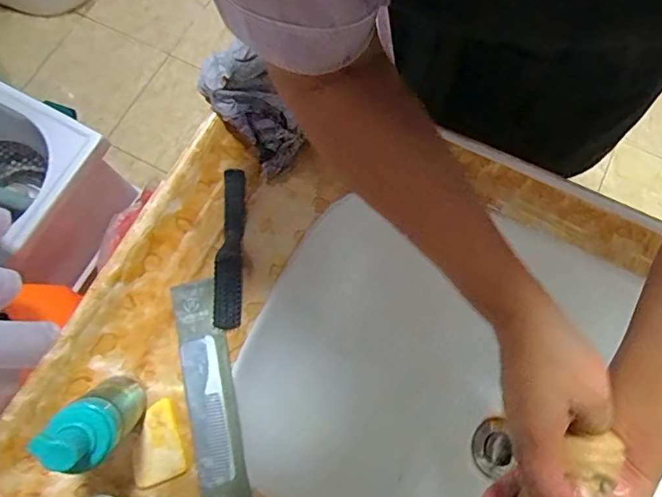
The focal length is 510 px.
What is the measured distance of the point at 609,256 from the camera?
0.46 m

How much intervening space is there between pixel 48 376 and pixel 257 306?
177 millimetres

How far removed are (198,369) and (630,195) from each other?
50.56 inches

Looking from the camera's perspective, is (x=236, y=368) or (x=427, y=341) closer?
(x=236, y=368)

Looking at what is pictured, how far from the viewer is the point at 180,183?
1.636ft

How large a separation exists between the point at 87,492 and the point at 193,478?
0.273ft

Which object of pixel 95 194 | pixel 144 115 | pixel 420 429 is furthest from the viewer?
pixel 144 115

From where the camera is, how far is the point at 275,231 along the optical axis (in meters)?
0.52

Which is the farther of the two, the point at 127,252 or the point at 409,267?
the point at 409,267

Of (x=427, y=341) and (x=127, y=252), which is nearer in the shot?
(x=127, y=252)

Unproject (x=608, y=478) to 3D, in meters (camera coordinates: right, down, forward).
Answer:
(0.185, 0.151, 0.332)

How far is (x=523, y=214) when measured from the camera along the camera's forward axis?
0.48 m

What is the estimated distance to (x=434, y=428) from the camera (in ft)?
1.91

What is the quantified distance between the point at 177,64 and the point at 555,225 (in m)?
1.39

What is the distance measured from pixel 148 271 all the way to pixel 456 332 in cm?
34.2

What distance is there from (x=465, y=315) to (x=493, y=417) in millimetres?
120

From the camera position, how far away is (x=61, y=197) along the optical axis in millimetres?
952

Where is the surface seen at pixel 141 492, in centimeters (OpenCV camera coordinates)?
(-15.8, 20.6, 47.9)

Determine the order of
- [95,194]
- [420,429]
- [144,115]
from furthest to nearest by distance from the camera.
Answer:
[144,115] → [95,194] → [420,429]

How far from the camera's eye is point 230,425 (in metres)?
0.49

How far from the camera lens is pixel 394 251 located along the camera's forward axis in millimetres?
571

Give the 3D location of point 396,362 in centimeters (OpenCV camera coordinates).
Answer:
(7.6, 12.7, 58.0)

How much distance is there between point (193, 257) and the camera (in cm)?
51.6
